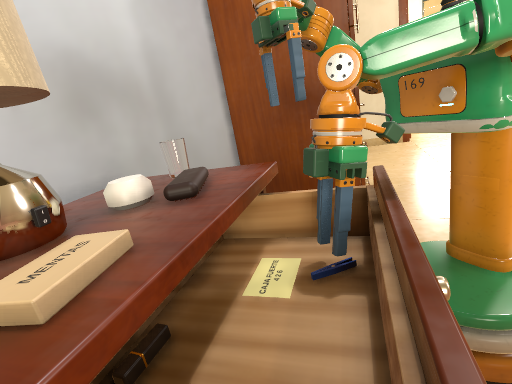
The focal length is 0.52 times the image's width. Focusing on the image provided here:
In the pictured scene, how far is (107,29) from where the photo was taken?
683mm

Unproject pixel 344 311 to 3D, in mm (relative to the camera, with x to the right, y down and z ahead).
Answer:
(107, 144, 329)

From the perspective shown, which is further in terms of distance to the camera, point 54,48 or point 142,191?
point 54,48

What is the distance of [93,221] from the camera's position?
366 mm

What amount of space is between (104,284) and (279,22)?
0.448m

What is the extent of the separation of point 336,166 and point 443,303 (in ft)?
0.648

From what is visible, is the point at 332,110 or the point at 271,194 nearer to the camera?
the point at 332,110

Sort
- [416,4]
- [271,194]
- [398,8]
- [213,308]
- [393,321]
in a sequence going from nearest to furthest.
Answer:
[393,321] < [213,308] < [271,194] < [398,8] < [416,4]

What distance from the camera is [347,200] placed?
1.151ft

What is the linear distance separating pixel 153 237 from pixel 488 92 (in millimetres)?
590

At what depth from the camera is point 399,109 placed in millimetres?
628

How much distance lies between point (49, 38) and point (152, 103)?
11.54 inches

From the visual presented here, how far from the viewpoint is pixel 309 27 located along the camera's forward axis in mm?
589

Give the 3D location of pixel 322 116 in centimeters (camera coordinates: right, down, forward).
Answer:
(8.4, -9.5, 34.5)

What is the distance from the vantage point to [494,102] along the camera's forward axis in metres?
0.475

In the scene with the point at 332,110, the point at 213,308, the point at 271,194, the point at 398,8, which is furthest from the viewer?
the point at 398,8

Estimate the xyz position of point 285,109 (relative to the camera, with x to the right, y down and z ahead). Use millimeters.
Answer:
(132, -369, 1220)

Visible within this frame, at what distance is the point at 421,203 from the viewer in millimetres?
1653

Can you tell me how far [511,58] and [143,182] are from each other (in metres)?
0.621

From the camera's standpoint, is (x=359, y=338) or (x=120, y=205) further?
(x=120, y=205)

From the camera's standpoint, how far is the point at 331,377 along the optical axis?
255 millimetres

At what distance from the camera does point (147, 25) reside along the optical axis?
82.3 centimetres

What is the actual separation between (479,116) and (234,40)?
1.004m
